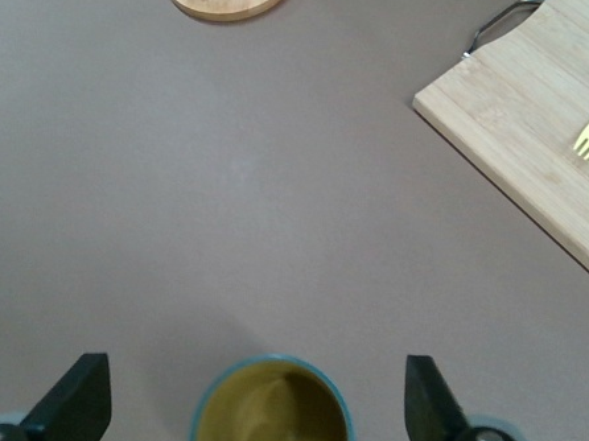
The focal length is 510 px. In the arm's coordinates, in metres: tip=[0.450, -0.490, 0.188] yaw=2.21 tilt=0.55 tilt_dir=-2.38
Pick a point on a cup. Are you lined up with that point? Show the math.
Cup: pixel (274, 431)
Where the gripper would land: (298, 414)
Gap right in the image ≈ -0.016 m
Gap up in the image ≈ -0.009 m
Image right, in the arm's axes = (cos(yaw), sin(yaw)) = (cos(2.21), sin(2.21)) = (-0.597, 0.803)
Image up, in the arm's axes = (-sin(yaw), cos(yaw)) = (-0.803, -0.597)
Move = gap right × image right + gap up × image up = -0.016 × (-0.597, 0.803) + (-0.009) × (-0.803, -0.597) = (0.017, -0.007) m
Target = tip + move = (0.450, -0.490) + (0.017, -0.007) = (0.467, -0.497) m
Length of the move = √(0.017² + (-0.007)²) = 0.018 m
Lined up (within 0.02 m)? 0.018 < 0.02, so yes
